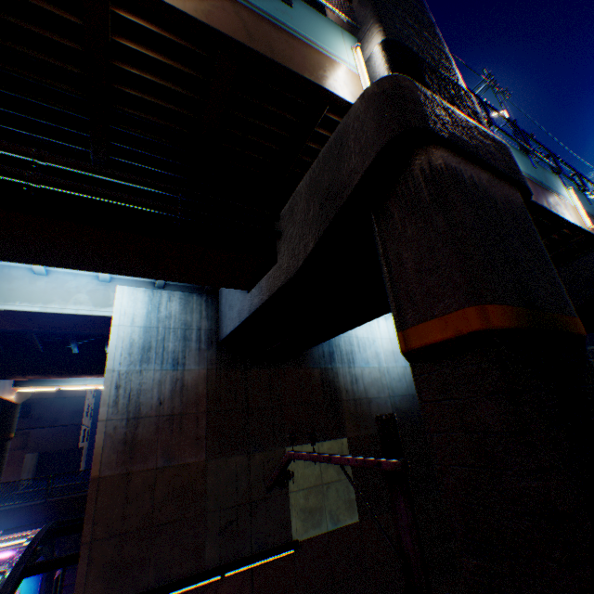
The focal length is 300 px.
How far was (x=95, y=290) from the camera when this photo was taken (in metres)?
10.3

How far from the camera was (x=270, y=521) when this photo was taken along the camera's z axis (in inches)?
403

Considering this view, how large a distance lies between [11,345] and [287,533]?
1827cm

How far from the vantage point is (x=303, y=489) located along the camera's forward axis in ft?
36.6

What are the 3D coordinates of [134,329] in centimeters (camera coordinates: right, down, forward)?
(-569, 112, 1037)

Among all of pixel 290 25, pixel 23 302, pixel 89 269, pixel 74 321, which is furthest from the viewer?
pixel 74 321

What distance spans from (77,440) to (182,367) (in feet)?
109

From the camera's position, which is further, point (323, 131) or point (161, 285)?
point (161, 285)

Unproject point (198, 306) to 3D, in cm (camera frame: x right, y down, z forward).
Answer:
(-393, 39, 1180)

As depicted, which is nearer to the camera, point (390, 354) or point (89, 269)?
point (89, 269)

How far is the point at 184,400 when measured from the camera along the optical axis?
10305 millimetres

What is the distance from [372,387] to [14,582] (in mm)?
13206

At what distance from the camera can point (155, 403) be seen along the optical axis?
985 centimetres

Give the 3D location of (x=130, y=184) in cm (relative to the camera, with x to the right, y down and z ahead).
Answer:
(-349, -236, 622)

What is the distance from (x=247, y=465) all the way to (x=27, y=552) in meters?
6.64

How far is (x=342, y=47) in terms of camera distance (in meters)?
6.21

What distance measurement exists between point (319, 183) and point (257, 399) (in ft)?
28.1

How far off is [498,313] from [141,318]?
1062 cm

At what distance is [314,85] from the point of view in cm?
520

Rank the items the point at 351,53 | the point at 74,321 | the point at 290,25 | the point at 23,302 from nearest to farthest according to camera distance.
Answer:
the point at 290,25 < the point at 351,53 < the point at 23,302 < the point at 74,321

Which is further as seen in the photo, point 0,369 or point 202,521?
point 0,369

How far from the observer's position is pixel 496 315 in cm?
379

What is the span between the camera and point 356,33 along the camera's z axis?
6820 mm
